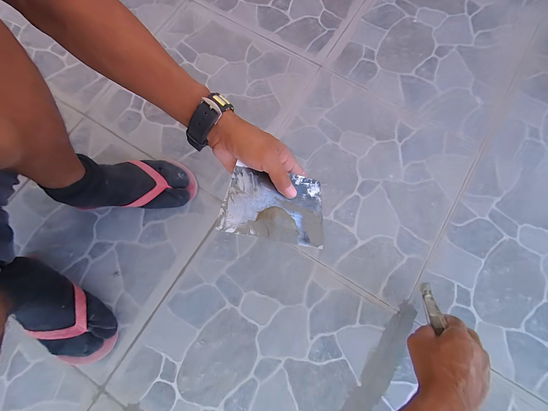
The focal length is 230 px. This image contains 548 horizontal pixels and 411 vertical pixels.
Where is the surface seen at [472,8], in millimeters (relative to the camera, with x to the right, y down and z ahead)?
(495, -491, 578)

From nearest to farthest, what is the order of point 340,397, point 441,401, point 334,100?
point 441,401 < point 340,397 < point 334,100

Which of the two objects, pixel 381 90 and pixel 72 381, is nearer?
pixel 72 381

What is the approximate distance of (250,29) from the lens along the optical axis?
58.1cm

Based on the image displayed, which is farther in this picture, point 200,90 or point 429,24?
point 429,24

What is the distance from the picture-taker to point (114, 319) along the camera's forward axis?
438mm

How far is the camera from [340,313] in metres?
0.44

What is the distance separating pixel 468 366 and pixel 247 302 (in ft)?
1.08

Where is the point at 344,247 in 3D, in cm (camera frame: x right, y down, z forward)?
(14.3, 8.4, 47.0)

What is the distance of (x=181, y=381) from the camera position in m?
0.42

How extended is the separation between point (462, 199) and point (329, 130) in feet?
1.03

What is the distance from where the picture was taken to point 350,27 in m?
0.58

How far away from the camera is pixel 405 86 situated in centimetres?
54.6

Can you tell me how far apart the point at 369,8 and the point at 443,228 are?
565mm

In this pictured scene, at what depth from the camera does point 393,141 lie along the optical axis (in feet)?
1.69

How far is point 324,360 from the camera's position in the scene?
0.42m

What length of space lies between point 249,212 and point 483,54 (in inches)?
27.97

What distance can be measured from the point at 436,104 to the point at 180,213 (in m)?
0.62

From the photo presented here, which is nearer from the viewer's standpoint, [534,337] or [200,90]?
[200,90]

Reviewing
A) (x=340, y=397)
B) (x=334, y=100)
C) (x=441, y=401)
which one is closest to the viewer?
(x=441, y=401)

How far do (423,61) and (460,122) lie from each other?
0.17 m

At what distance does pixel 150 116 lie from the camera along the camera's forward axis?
0.54 meters

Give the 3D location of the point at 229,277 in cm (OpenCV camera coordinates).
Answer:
(-8.8, 14.4, 46.0)
